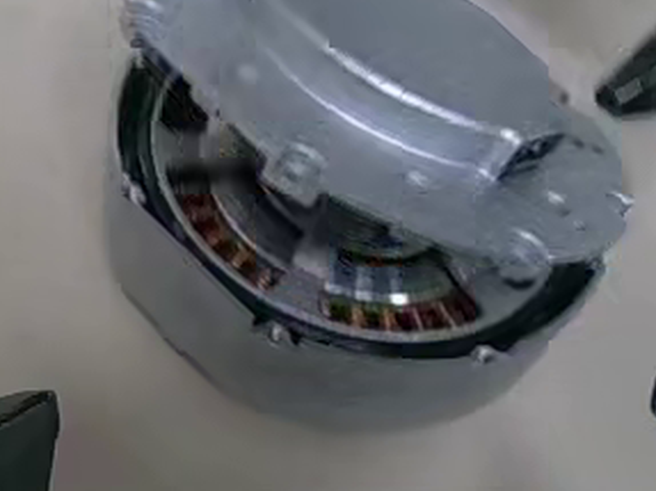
**Ranking the silver lid at (371, 99) and pixel (65, 222) by distance from the camera, which comes out farther?
Options: pixel (65, 222) | the silver lid at (371, 99)**
pixel (65, 222)

**Say the depth of pixel (296, 172).
Options: 16 inches | 9 inches | 5 inches**
5 inches

**How much distance lies between pixel (234, 316) and pixel (296, 172), point to point?
Options: 1 inch | 5 inches | 2 inches**
1 inch

**Please estimate how far pixel (65, 222) lies from pixel (451, 183).
Options: 8 inches | 3 inches | 5 inches**
3 inches

